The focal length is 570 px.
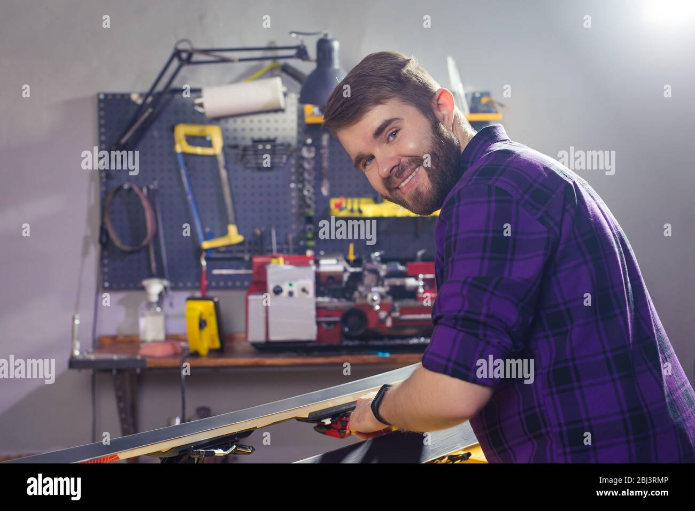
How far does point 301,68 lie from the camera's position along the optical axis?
3018mm

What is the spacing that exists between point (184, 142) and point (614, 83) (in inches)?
90.7

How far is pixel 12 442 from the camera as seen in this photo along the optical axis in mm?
3008

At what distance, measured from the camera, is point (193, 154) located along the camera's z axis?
2984mm

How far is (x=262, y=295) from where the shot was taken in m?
2.60

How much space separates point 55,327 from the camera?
3.02 m

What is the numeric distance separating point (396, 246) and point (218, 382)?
3.89 ft

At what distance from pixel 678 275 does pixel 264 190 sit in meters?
2.28

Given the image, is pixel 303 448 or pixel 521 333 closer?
pixel 521 333

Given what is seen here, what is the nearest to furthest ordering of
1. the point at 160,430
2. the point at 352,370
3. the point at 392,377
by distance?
the point at 160,430 → the point at 392,377 → the point at 352,370

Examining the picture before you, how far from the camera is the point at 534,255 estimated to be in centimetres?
78

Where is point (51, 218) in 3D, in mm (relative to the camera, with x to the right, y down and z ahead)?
(-1569, -194, 3020)

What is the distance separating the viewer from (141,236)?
299 cm

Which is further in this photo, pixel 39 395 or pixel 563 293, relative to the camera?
pixel 39 395

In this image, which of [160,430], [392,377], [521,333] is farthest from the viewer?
[392,377]

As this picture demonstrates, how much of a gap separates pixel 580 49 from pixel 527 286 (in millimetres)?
2737

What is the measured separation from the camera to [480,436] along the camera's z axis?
93 cm

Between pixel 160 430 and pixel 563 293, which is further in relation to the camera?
pixel 160 430

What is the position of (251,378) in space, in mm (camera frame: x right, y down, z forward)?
(-506, 647, 3010)

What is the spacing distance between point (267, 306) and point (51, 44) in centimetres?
184

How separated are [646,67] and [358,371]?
2.24 m

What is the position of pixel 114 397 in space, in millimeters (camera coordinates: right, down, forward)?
(-1233, 753, 3016)

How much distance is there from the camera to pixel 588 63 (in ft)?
10.0
